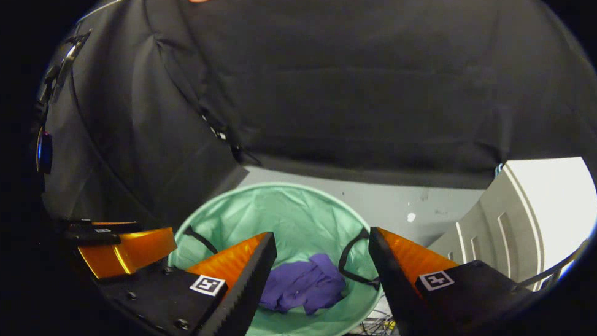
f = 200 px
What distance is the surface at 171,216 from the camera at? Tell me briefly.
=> Maybe 32.2 inches.
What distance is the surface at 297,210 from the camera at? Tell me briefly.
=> Maybe 17.5 inches.
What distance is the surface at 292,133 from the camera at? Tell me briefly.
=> Maybe 35.7 inches.
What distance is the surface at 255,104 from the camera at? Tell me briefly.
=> Maybe 32.0 inches.
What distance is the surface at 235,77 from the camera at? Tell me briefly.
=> Maybe 28.1 inches.
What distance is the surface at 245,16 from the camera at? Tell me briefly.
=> Maybe 18.4 inches.
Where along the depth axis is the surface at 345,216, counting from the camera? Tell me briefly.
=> About 14.3 inches from the camera.
